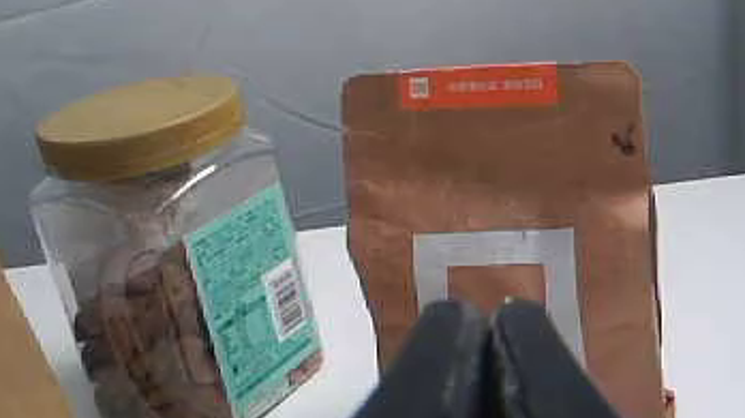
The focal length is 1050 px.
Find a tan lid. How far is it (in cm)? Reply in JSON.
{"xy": [142, 127], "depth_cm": 48.7}
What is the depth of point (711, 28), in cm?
96.2
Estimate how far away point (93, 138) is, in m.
0.484
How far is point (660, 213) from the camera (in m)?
0.694
